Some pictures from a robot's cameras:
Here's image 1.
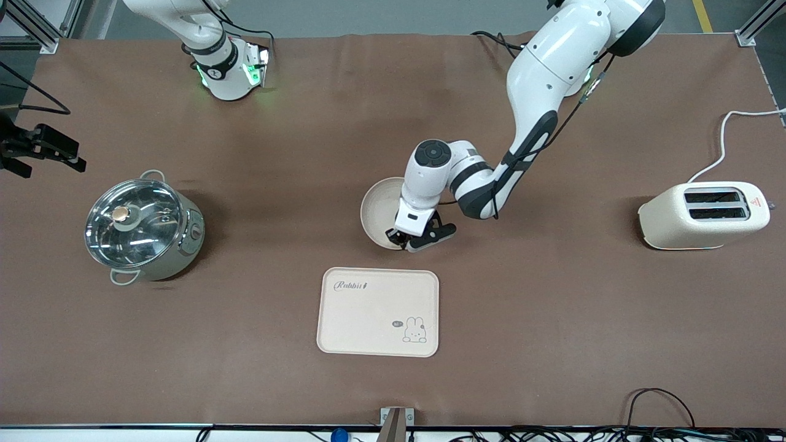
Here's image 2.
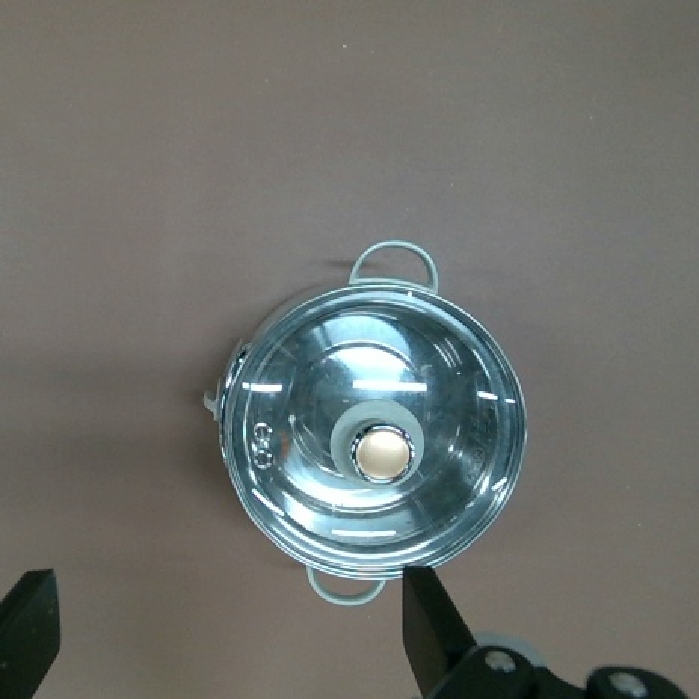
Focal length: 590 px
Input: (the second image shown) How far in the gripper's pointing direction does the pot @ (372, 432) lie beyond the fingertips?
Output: 25.6 centimeters.
